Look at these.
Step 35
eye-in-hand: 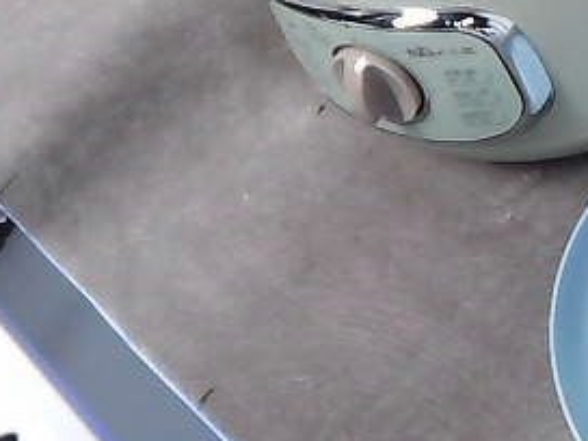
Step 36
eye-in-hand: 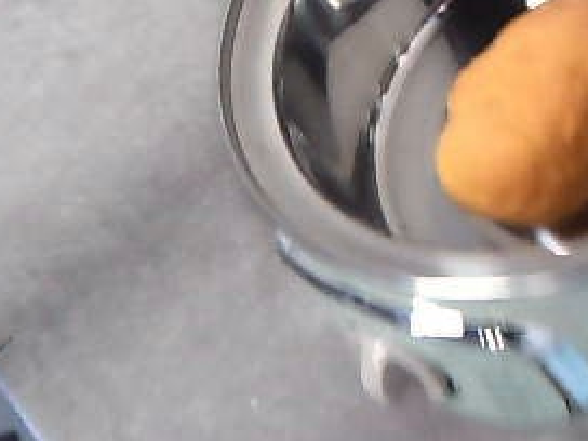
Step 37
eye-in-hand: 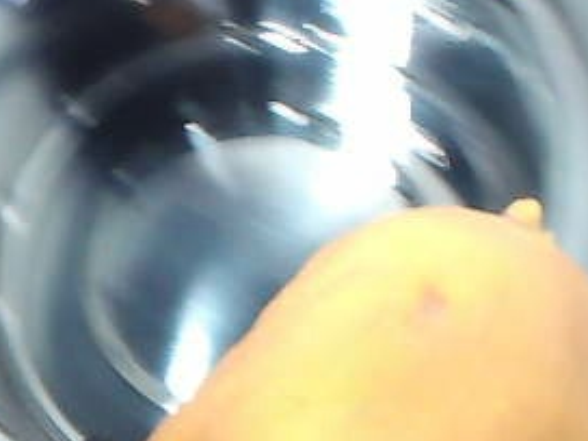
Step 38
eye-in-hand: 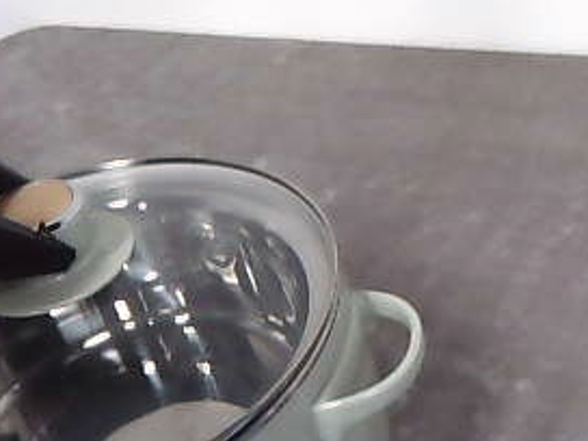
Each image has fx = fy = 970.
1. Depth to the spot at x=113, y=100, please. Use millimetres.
Approximately 917 millimetres.
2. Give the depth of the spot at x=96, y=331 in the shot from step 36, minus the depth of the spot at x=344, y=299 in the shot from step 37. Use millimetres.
419 millimetres.
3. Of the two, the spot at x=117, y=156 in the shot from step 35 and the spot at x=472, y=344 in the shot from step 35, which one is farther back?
The spot at x=117, y=156 in the shot from step 35.
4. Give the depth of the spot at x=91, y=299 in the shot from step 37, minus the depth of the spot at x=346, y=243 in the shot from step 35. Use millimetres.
-74 millimetres.
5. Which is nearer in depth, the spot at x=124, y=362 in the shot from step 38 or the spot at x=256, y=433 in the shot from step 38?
The spot at x=256, y=433 in the shot from step 38.
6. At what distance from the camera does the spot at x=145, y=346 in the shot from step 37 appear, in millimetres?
Approximately 384 millimetres.
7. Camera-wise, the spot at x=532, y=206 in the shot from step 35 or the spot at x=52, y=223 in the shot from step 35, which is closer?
The spot at x=532, y=206 in the shot from step 35.
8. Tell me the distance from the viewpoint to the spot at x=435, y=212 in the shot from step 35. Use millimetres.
Approximately 442 millimetres.
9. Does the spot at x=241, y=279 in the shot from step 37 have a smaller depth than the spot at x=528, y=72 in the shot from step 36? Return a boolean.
False
